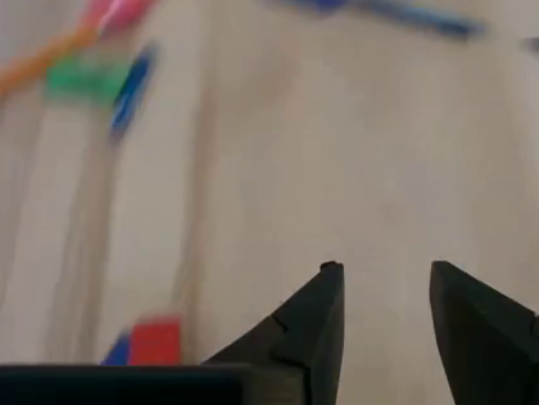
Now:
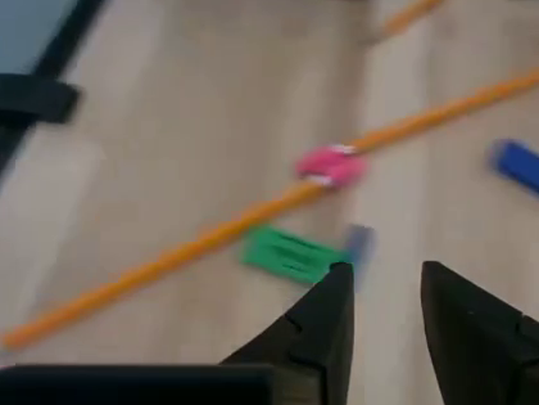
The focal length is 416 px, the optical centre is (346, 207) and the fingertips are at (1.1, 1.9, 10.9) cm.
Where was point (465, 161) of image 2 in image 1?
out of view
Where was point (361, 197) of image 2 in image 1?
[147, 29]
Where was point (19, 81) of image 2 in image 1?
out of view
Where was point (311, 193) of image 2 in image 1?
[99, 30]
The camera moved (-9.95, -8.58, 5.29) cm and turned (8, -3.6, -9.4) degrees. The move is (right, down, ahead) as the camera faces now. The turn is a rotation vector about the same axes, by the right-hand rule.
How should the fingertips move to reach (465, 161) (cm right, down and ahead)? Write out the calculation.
In image 1: out of view, so can't triangulate
Estimated depth ≈ 24.3 cm
Right of the camera = (x - centre x) · depth / focal length = (465 - 346) · 24.3 / 416 = 7.0 cm
Down from the camera = (y - centre y) · depth / focal length = (161 - 207) · 24.3 / 416 = -2.7 cm
From the fingertips = (right, down, depth) - fingertips = (7.0, -2.7, 24.3) - (1.1, 1.9, 10.9) = (5.9, -4.6, 13.4) cm
Between the fingers? no
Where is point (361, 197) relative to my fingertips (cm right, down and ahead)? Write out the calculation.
In image 1: (147, 29)
Lens distortion: small
Corrected for the turn = (147, 29) rotated by (-8, 3.6, 9.4) degrees = (212, 72)
Disparity in x = 212 - 361 = -149 px
Pixels from centre = 212 - 346 = -134 px
Depth = (focal length · move right - pixels from centre · move ahead) / disparity = (416 · (-9.95) - (-134) · 5.29) / (-149) = (-4139.2 - (-708.86)) / (-149) = -3430.34 / (-149) = 23.0 cm
Right of the camera = (x - centre x) · depth / focal length = (361 - 346) · 23.0 / 416 = 0.8 cm
Down from the camera = (y - centre y) · depth / focal length = (197 - 207) · 23.0 / 416 = -0.6 cm
From the fingertips = (right, down, depth) - fingertips = (0.8, -0.6, 23.0) - (1.1, 1.9, 10.9) = (-0.3, -2.5, 12.1) cm
Between the fingers? no
